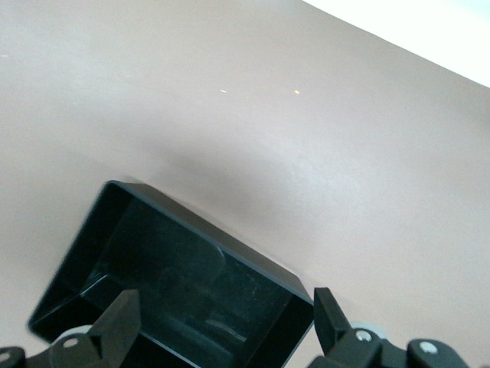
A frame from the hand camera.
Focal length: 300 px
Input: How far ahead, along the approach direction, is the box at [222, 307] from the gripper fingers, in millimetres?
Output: That'd be 297 mm.
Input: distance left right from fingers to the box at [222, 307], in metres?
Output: 0.026 m left to line up with the box at [222, 307].
